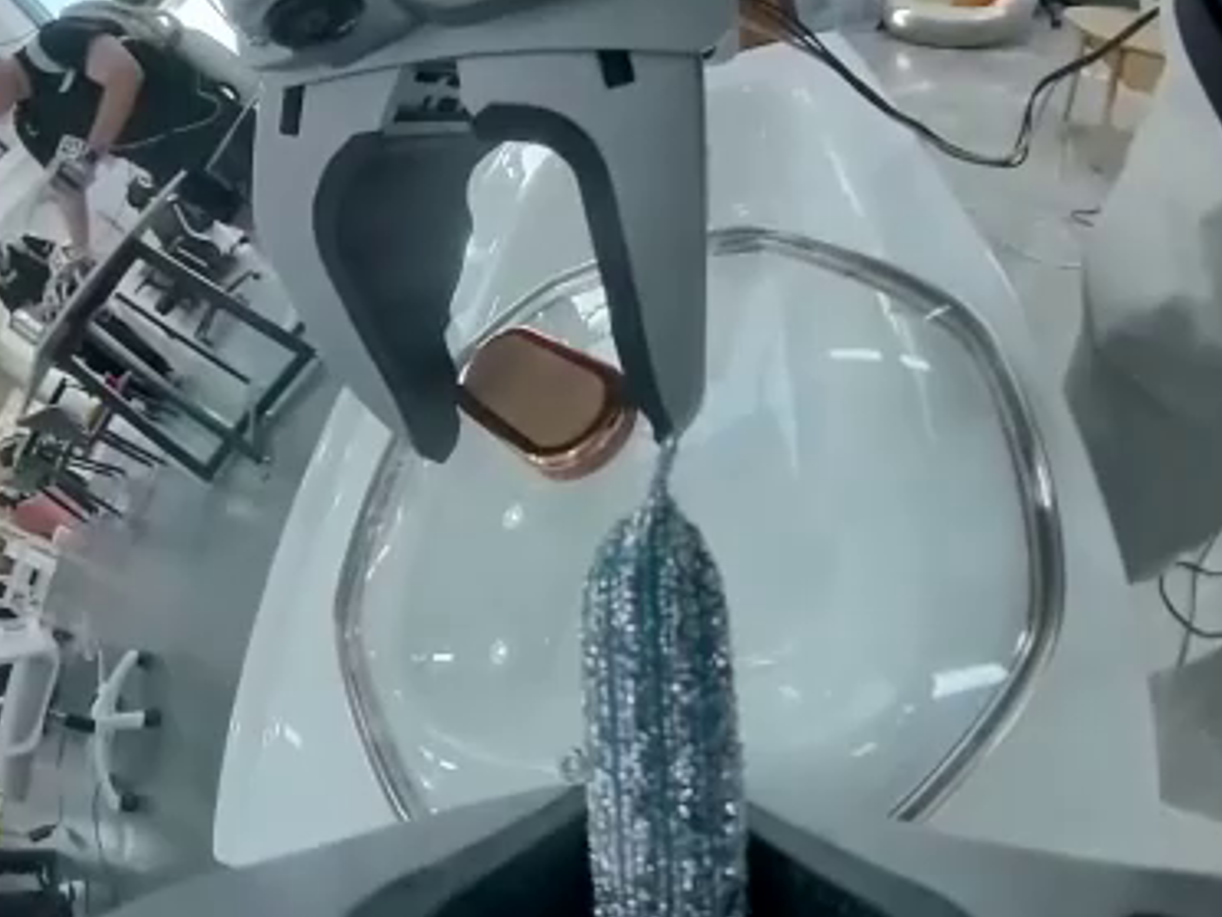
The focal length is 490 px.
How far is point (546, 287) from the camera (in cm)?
29.9
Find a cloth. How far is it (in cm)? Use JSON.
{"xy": [665, 780], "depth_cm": 6.6}
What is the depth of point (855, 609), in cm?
15.5
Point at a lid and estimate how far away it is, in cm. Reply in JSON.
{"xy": [898, 517], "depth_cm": 16.2}
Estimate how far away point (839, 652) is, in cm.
15.1
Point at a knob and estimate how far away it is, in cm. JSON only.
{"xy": [543, 399], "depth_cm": 13.8}
